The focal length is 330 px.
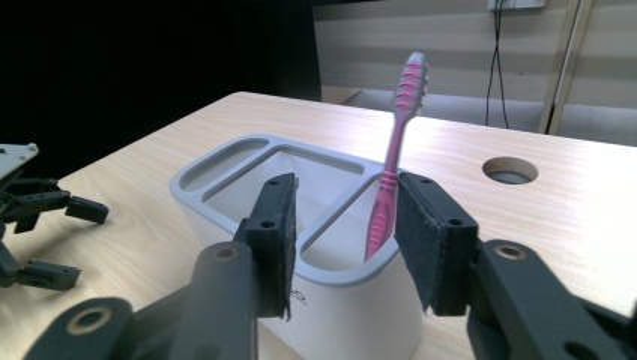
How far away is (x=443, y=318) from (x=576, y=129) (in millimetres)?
1689

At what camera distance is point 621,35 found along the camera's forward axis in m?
1.05

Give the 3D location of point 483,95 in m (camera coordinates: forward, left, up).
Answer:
(1.385, -0.703, 0.359)

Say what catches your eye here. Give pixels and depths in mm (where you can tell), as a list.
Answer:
- white holder (226, 161)
- pink toothbrush (392, 158): 157 mm

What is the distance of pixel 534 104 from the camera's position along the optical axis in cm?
140.8

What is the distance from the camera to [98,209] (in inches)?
14.60

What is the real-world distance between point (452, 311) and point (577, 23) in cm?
141.9

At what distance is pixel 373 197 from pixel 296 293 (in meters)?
0.07

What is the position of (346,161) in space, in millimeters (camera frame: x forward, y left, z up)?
(186, -16, 10)

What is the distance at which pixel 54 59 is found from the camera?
1044 mm

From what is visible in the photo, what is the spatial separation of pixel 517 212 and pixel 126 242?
15.09 inches

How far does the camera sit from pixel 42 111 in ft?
3.46

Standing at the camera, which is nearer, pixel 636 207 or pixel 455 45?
pixel 636 207

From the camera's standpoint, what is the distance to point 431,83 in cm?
148.7

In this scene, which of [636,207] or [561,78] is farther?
[561,78]

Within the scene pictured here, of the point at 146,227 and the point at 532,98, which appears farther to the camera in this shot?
the point at 532,98

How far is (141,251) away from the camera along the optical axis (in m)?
0.33

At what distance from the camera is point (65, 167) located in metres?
1.14
